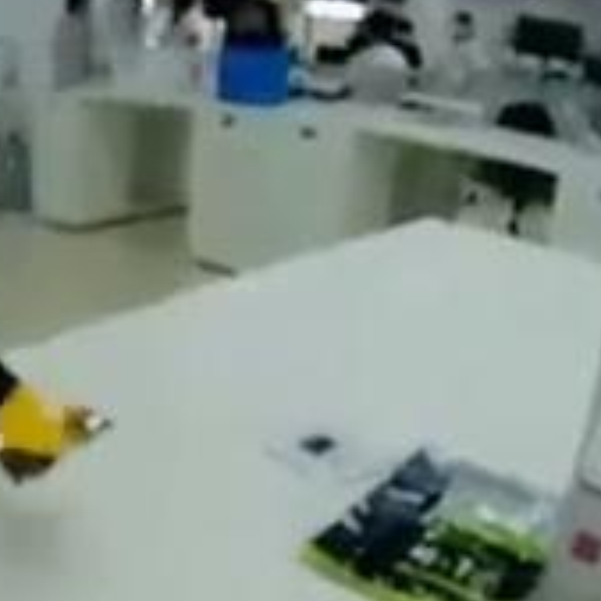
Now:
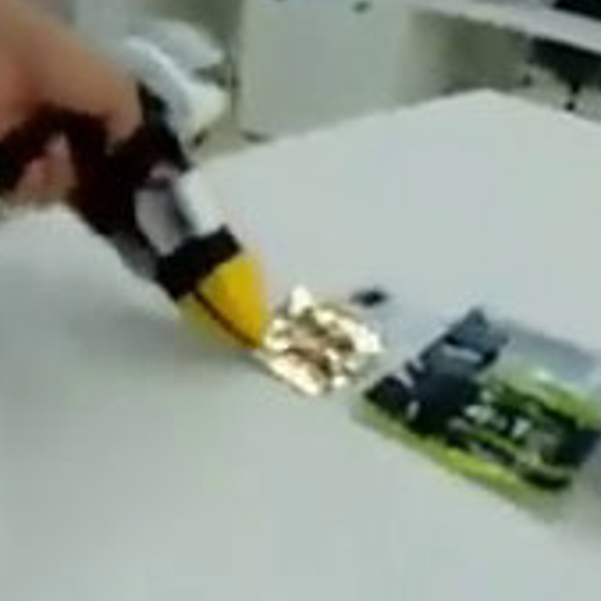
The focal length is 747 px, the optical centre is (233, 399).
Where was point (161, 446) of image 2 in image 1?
[115, 594]
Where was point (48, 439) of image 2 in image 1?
[5, 586]
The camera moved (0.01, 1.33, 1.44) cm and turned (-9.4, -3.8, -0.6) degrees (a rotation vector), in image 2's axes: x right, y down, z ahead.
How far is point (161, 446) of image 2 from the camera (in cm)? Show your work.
Same point in image 1: (115, 594)
Lens distortion: too large to triangulate
Depth ≈ 34.5 cm
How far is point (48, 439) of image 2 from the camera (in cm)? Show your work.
Same point in image 1: (5, 586)
Lens distortion: too large to triangulate
Depth ≈ 34.6 cm
